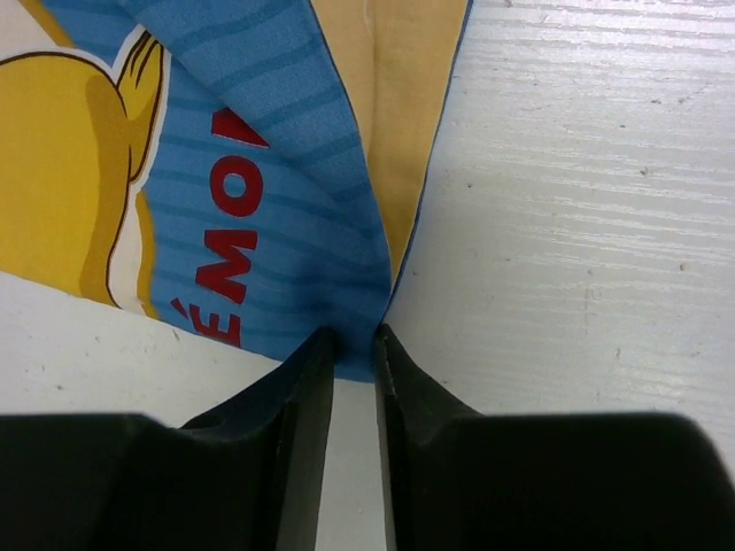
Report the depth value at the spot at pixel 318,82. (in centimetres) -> 11.6 centimetres
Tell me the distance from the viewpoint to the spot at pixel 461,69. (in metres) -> 0.122 metres
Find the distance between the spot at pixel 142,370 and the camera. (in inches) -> 7.2 inches
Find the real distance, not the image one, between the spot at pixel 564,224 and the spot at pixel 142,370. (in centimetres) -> 16.5 centimetres
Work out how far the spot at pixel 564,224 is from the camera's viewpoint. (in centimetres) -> 12.7 centimetres
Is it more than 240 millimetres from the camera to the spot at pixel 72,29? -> no
